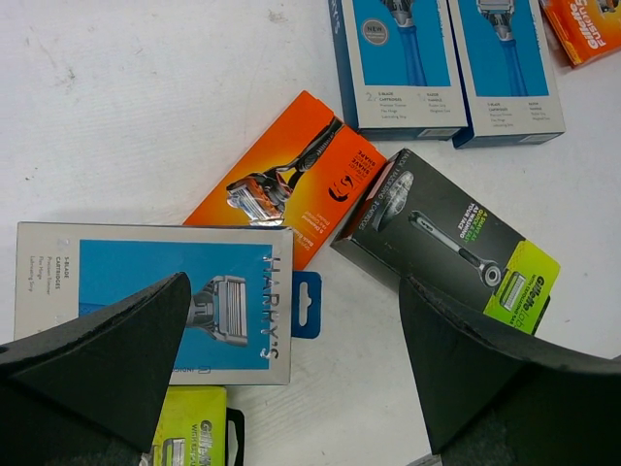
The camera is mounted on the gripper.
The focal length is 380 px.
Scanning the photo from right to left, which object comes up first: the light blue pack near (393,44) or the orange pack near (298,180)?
The light blue pack.
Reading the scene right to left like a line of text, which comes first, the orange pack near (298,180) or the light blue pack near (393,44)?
The light blue pack.
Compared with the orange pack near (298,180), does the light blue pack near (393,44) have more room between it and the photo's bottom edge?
Yes.
